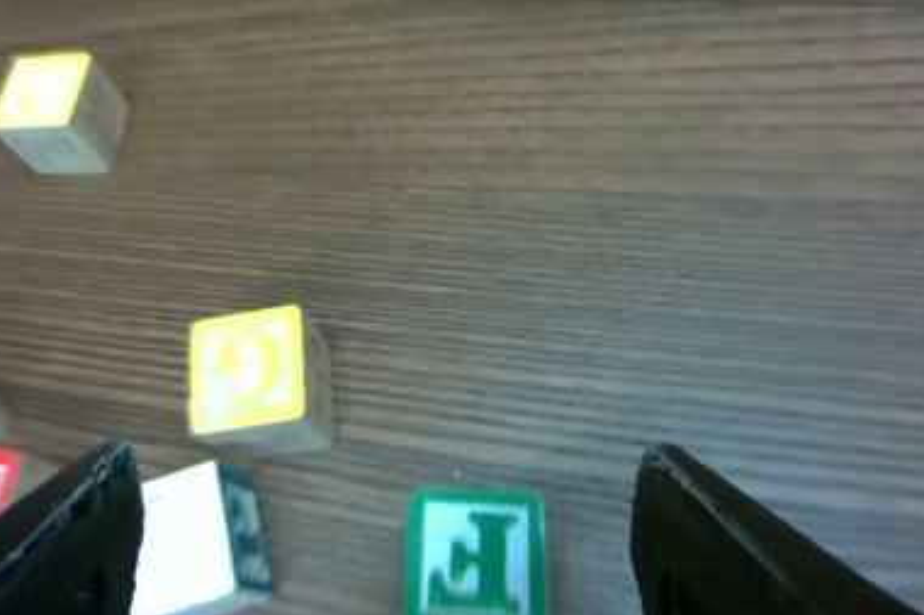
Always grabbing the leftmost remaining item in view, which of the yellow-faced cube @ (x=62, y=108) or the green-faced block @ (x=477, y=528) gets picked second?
The green-faced block
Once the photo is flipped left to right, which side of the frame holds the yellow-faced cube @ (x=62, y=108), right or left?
Right
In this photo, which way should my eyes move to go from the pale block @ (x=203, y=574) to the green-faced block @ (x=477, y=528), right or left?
Right
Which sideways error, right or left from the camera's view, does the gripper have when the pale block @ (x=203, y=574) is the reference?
Right
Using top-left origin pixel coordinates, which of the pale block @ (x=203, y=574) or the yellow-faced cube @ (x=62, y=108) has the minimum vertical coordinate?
The yellow-faced cube
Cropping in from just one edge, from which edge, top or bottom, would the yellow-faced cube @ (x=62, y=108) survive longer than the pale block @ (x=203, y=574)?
Bottom
